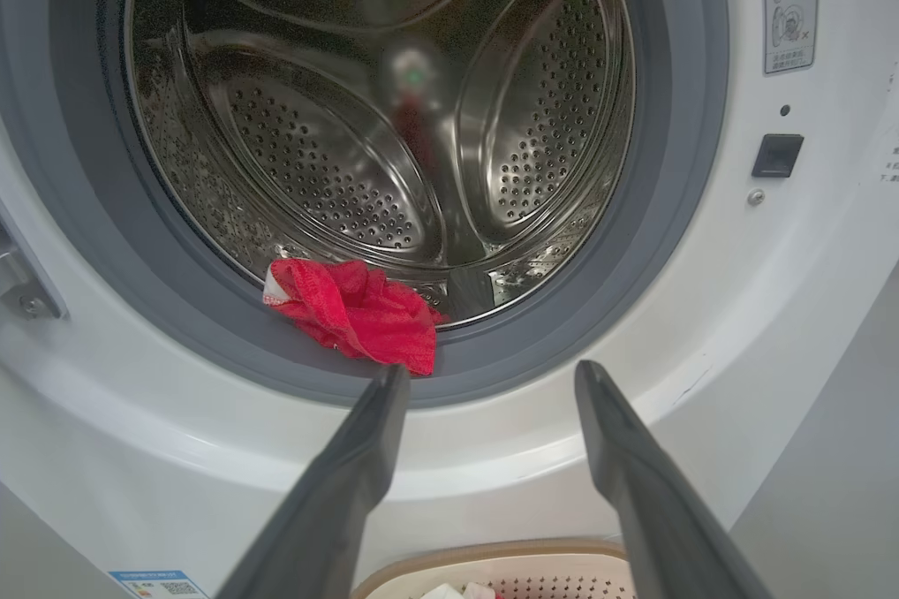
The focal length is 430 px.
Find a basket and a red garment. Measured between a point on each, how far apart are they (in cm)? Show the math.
Basket: at (555, 577), depth ≈ 40.9 cm
Red garment: at (358, 312), depth ≈ 29.0 cm
Gap in the image plane ≈ 28.9 cm
Depth gap = 40.9 - 29.0 = 11.9 cm
Total distance = sqrt(gap in the image plane^2 + depth gap^2) = sqrt(28.9^2 + 11.9^2) = 31.3 cm
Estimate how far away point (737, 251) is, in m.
0.25
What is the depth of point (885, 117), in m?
0.20
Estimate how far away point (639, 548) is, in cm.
6.9
